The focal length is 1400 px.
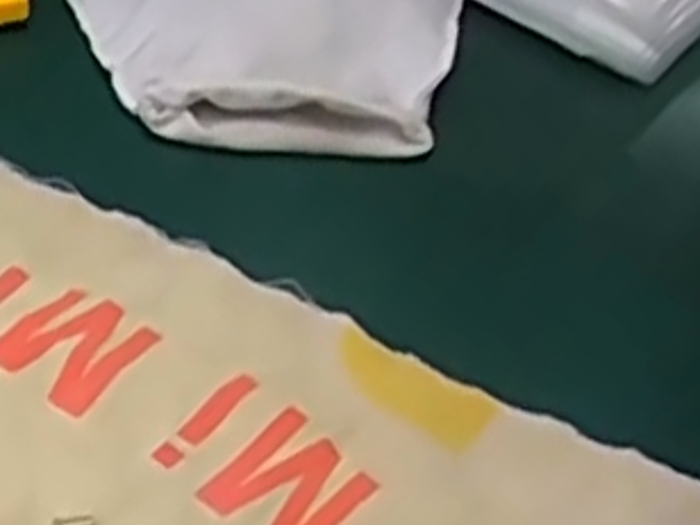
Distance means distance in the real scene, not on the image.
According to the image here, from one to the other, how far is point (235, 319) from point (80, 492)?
64mm

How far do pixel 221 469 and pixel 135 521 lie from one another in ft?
0.08

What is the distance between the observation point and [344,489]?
0.32 meters

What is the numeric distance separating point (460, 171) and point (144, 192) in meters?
0.10

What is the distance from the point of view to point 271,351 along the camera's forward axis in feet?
1.14

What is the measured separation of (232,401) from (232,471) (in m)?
0.02

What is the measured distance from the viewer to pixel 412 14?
1.400ft

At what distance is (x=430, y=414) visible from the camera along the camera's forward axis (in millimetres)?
342

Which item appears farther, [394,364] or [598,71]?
[598,71]

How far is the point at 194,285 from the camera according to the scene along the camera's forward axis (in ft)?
1.18

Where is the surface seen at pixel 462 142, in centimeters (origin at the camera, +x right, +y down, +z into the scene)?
(3.4, -3.7, 43.1)

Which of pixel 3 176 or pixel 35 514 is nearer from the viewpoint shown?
pixel 35 514

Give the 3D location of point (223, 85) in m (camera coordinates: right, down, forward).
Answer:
(-0.036, -0.051, 0.402)

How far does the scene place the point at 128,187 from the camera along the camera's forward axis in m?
0.46

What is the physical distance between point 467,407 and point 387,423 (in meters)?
0.02

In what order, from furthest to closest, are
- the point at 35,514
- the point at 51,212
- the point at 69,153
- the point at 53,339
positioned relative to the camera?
1. the point at 69,153
2. the point at 51,212
3. the point at 53,339
4. the point at 35,514

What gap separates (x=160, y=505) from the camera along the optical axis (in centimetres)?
31.1

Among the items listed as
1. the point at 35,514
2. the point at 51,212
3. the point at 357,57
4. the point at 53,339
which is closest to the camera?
the point at 35,514

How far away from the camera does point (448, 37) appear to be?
1.393ft

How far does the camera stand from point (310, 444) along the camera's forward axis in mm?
328

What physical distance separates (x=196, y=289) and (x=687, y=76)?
0.668 ft

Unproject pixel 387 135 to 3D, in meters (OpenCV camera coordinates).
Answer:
(0.011, -0.037, 0.403)

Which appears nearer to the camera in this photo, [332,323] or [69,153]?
[332,323]
